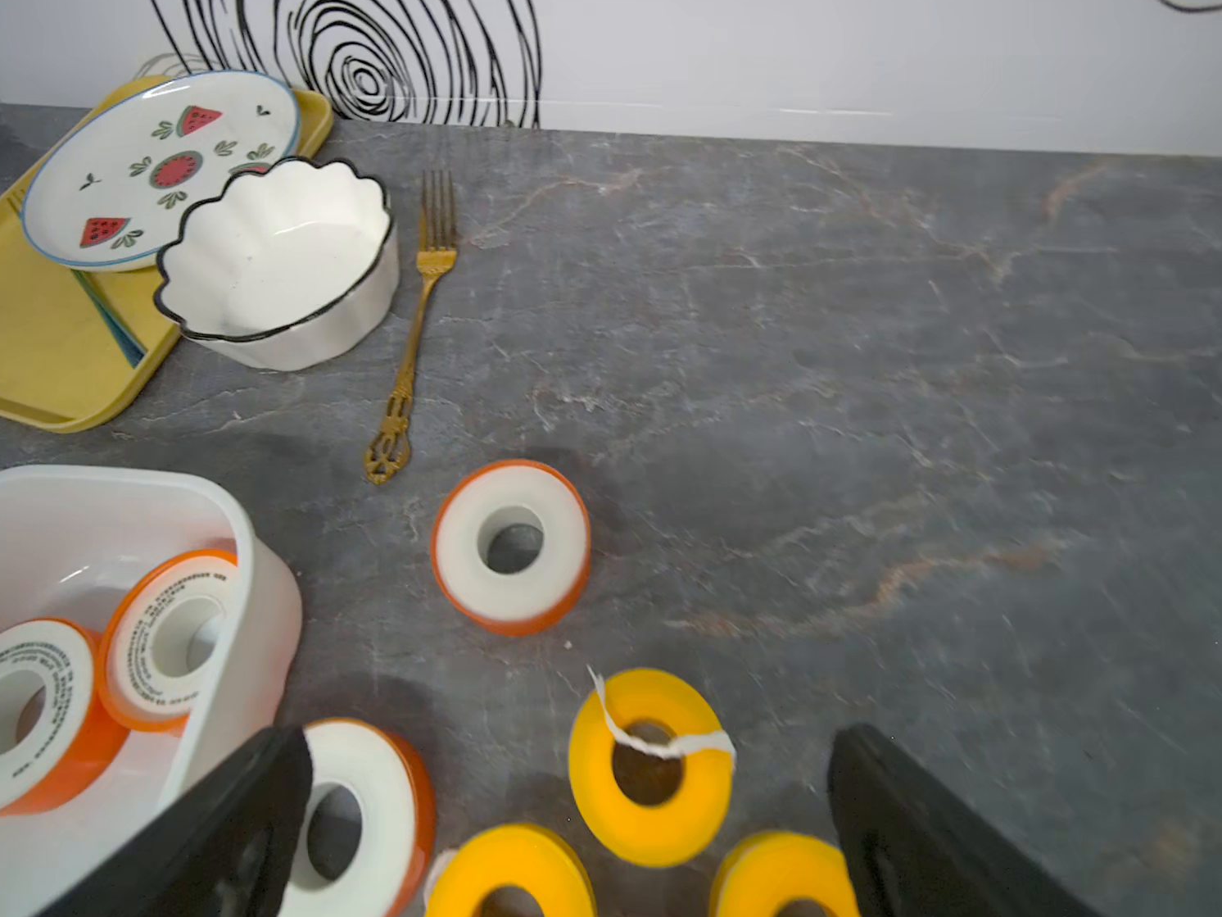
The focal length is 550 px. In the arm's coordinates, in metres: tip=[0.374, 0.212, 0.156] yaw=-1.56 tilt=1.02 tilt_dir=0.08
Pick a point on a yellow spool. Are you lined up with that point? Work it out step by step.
Yellow spool: pixel (650, 767)
Spot straight below the gripper: (609, 781)
Offset right in the image ≈ 0.015 m
Offset up in the image ≈ 0.005 m
Image right, in the arm's axes = (cos(yaw), sin(yaw)) = (cos(-1.56), sin(-1.56)) = (0.011, -1.000)
Image up, in the arm's axes = (-sin(yaw), cos(yaw)) = (1.000, 0.011)
Move = offset right × image right + offset up × image up = 0.015 × (0.011, -1.000) + 0.005 × (1.000, 0.011) = (0.005, -0.015) m
Goal = tip + move = (0.374, 0.212) + (0.005, -0.015) = (0.379, 0.197) m
Length of the move = √(0.005² + (-0.015)²) = 0.016 m
Lined up (within 0.02 m)? 0.016 < 0.02, so yes
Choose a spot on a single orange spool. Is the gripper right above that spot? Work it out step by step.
Single orange spool: pixel (511, 546)
Spot straight below the gripper: (609, 781)
Offset right in the image ≈ -0.046 m
Offset up in the image ≈ 0.094 m
Image right, in the arm's axes = (cos(yaw), sin(yaw)) = (cos(-1.56), sin(-1.56)) = (0.011, -1.000)
Image up, in the arm's axes = (-sin(yaw), cos(yaw)) = (1.000, 0.011)
Move = offset right × image right + offset up × image up = -0.046 × (0.011, -1.000) + 0.094 × (1.000, 0.011) = (0.093, 0.047) m
Goal = tip + move = (0.374, 0.212) + (0.093, 0.047) = (0.467, 0.259) m
Length of the move = √(0.093² + 0.047²) = 0.104 m
Lined up (within 0.02 m)? 0.104 ≥ 0.02, so no
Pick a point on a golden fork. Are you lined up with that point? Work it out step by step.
Golden fork: pixel (421, 308)
Spot straight below the gripper: (609, 781)
Offset right in the image ≈ -0.108 m
Offset up in the image ≈ 0.234 m
Image right, in the arm's axes = (cos(yaw), sin(yaw)) = (cos(-1.56), sin(-1.56)) = (0.011, -1.000)
Image up, in the arm's axes = (-sin(yaw), cos(yaw)) = (1.000, 0.011)
Move = offset right × image right + offset up × image up = -0.108 × (0.011, -1.000) + 0.234 × (1.000, 0.011) = (0.233, 0.111) m
Goal = tip + move = (0.374, 0.212) + (0.233, 0.111) = (0.607, 0.323) m
Length of the move = √(0.233² + 0.111²) = 0.258 m
Lined up (within 0.02 m)? 0.258 ≥ 0.02, so no
